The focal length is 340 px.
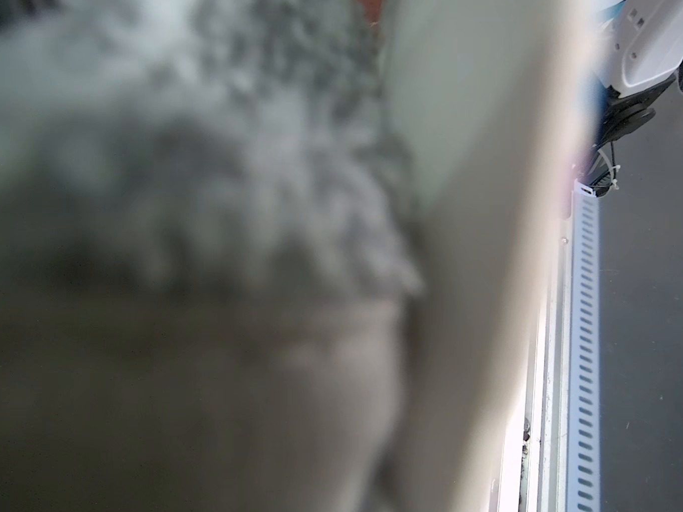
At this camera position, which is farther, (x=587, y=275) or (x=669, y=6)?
(x=587, y=275)

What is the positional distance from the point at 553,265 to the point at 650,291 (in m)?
0.141

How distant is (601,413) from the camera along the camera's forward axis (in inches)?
15.19

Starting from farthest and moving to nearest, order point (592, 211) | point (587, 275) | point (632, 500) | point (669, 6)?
point (592, 211) → point (587, 275) → point (632, 500) → point (669, 6)

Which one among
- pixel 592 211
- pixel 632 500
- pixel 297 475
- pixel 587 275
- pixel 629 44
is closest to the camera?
pixel 297 475

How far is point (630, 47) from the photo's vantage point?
1.000 feet

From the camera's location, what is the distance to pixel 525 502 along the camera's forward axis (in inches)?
13.33

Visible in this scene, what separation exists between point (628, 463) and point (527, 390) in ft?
0.418

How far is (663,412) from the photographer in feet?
1.321

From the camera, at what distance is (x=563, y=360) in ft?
1.300

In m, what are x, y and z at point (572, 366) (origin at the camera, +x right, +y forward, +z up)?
(0.265, 0.397, -0.118)

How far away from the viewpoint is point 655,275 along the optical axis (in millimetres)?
466

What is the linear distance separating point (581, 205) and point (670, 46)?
0.222m

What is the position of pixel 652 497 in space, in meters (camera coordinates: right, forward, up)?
(0.328, 0.368, -0.239)

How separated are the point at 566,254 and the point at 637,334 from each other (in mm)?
120

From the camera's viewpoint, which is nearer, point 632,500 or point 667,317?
point 632,500

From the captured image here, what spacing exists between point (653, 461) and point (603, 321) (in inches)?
5.66

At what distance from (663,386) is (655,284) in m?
0.124

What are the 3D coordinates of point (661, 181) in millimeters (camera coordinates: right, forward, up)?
(481, 527, 105)

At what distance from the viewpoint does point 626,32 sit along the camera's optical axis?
0.305 meters

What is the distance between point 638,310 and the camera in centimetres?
44.2

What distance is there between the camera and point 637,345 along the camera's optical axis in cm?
42.5
